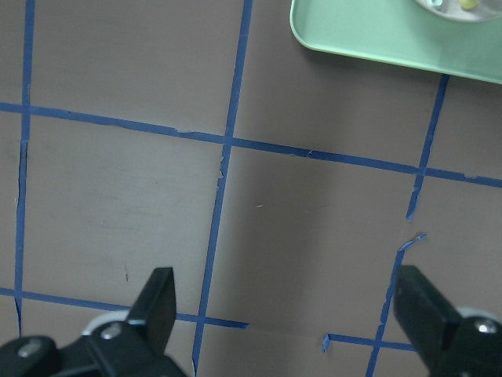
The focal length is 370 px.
(1) my fingertips and the rectangular mint-green tray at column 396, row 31, less than 81 cm apart? Yes or no?
Solution: Yes.
